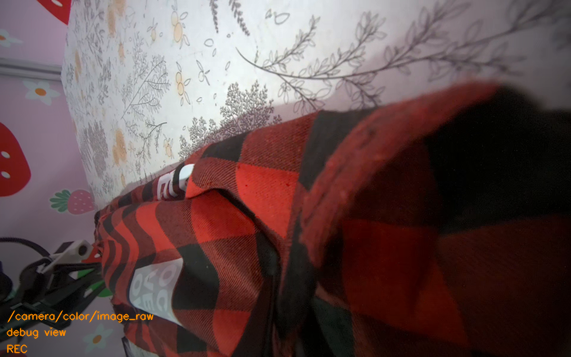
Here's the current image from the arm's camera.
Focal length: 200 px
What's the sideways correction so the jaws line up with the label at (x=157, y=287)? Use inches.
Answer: 4 inches left
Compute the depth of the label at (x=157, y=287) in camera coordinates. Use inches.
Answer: 6 inches
